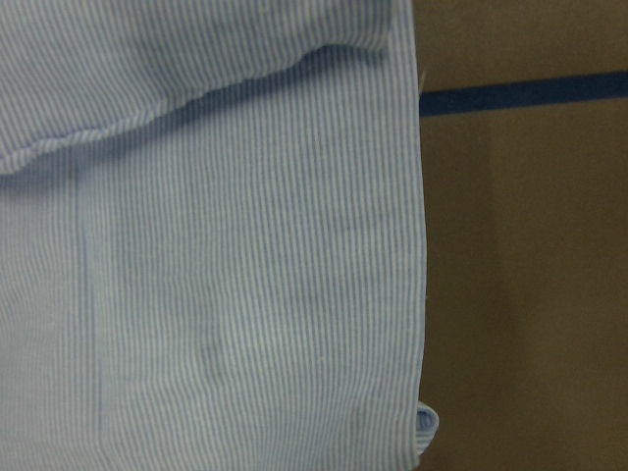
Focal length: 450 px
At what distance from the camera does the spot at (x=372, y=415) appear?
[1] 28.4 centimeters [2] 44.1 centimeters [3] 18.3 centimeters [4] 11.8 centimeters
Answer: [3]
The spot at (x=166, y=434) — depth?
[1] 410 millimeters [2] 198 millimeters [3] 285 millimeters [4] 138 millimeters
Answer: [2]
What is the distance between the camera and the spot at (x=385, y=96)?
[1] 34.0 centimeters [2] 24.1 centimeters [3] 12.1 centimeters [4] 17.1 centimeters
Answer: [4]
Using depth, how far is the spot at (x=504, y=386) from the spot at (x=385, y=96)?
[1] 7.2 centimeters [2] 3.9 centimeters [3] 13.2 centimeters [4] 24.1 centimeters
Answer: [3]
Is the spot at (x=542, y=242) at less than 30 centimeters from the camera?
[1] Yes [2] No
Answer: [1]
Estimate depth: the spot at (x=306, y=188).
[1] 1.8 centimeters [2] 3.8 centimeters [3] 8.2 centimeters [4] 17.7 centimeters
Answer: [4]
